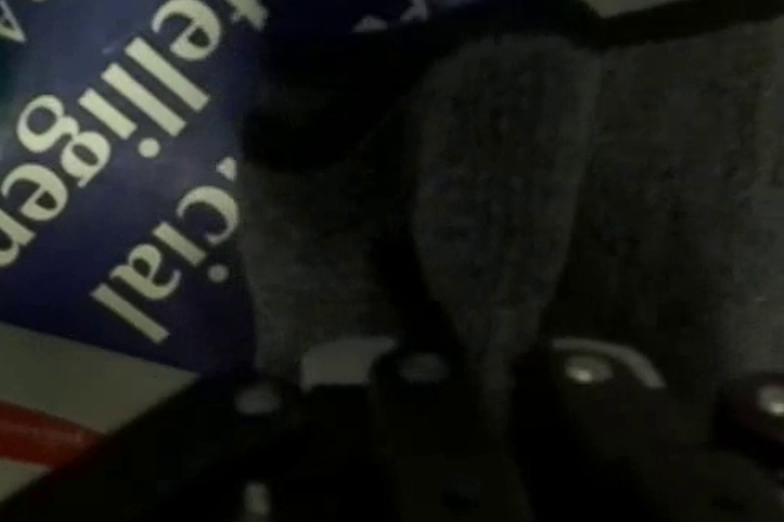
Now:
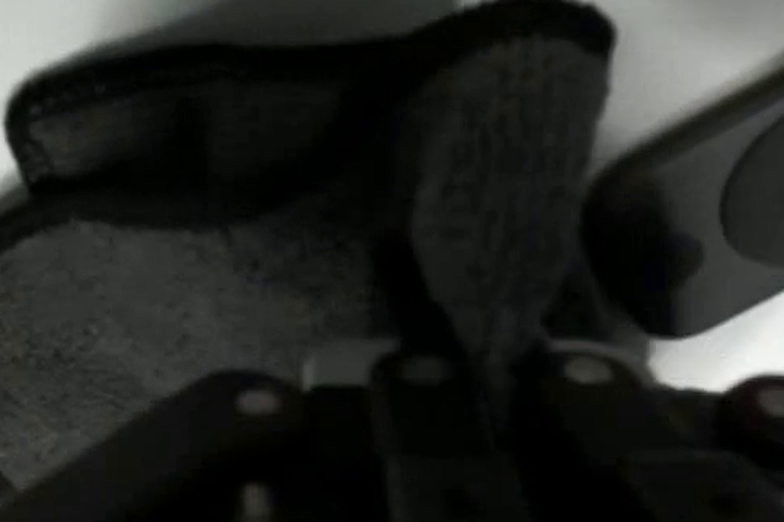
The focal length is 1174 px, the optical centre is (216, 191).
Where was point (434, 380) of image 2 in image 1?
on the gripper
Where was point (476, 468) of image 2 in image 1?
on the gripper
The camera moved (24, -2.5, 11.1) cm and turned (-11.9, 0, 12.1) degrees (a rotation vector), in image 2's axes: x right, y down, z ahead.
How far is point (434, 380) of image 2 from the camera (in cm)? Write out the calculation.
In image 1: it moves with the camera, so can't triangulate
Estimated depth ≈ 12.6 cm
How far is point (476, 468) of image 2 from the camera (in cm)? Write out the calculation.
In image 1: it moves with the camera, so can't triangulate
Estimated depth ≈ 10.2 cm
